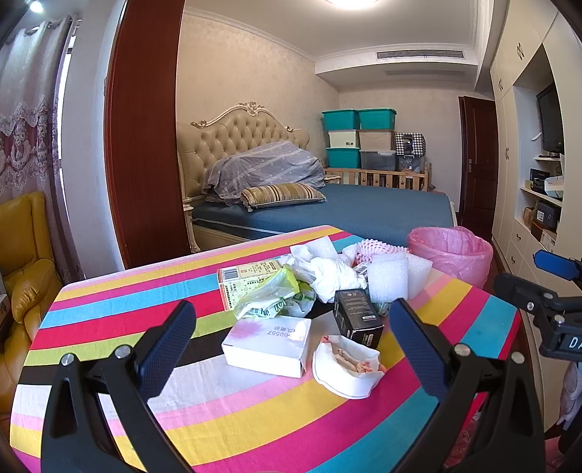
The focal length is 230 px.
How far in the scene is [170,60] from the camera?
594 millimetres

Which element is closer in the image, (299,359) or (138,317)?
(299,359)

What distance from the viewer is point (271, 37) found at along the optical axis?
2.362m

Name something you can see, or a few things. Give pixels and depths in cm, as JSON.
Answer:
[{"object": "striped multicolour cloth", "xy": [117, 305], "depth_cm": 33.2}]

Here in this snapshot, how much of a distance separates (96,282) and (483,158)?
173.51 inches

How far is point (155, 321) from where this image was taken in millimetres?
305

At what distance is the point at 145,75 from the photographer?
1.793 feet

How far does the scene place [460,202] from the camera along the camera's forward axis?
10.660ft

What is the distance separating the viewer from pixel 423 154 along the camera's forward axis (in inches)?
112.12

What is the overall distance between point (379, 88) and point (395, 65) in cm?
88.8

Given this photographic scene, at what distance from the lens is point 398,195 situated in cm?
187.6

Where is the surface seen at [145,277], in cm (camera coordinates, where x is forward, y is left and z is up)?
(43.8, 32.2, -8.9)

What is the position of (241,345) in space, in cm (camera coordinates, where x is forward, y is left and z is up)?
(22.6, 5.3, -11.6)

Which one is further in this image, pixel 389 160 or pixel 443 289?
pixel 389 160

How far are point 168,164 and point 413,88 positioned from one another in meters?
4.276

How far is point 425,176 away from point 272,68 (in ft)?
8.569

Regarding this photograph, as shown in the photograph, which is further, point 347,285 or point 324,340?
point 347,285

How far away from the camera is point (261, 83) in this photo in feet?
8.142
